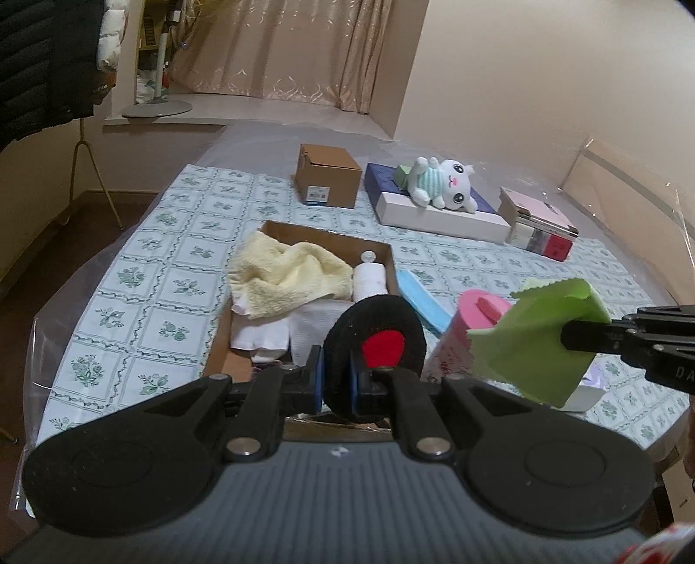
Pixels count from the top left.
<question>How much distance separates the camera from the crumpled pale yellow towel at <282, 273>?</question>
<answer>About 0.41 m</answer>
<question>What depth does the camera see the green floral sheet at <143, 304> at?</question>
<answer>About 0.40 m</answer>
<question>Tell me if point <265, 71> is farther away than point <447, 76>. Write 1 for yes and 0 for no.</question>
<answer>1</answer>
